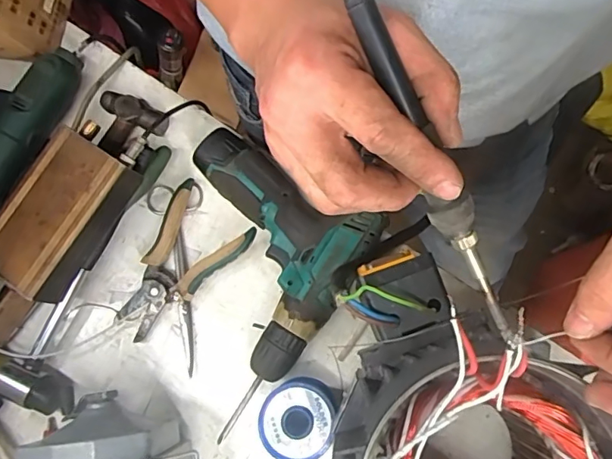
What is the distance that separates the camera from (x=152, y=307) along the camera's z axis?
49.8cm

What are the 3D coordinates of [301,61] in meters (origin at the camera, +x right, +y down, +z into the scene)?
(-0.002, -0.070, 0.209)

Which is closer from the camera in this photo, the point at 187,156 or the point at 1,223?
the point at 1,223

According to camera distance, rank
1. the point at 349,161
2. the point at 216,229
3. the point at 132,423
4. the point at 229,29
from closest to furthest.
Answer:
the point at 349,161 < the point at 229,29 < the point at 132,423 < the point at 216,229

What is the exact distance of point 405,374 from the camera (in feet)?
0.951

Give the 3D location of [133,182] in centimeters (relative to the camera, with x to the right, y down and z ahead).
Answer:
(-16.3, -4.5, 48.3)

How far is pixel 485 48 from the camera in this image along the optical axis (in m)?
0.318

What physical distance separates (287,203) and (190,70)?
564 mm

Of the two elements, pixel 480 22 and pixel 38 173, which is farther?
pixel 38 173

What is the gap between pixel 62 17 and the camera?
57.1cm

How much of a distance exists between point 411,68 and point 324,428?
305 mm

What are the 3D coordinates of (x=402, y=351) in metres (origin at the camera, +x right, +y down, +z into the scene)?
(0.065, 0.082, 0.337)

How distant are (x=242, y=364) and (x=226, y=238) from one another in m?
0.127

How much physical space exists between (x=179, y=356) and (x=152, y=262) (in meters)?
0.095

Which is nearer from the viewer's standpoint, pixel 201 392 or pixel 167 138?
pixel 201 392

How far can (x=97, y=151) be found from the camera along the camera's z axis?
0.462 metres

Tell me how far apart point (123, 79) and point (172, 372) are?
1.052 feet

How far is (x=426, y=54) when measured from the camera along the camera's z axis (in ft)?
0.752

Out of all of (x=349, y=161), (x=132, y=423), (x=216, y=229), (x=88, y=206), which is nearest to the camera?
(x=349, y=161)

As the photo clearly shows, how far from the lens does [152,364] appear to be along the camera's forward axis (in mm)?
496

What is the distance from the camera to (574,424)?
0.298m

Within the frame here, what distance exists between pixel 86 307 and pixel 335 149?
1.286ft

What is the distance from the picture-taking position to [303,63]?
209 millimetres
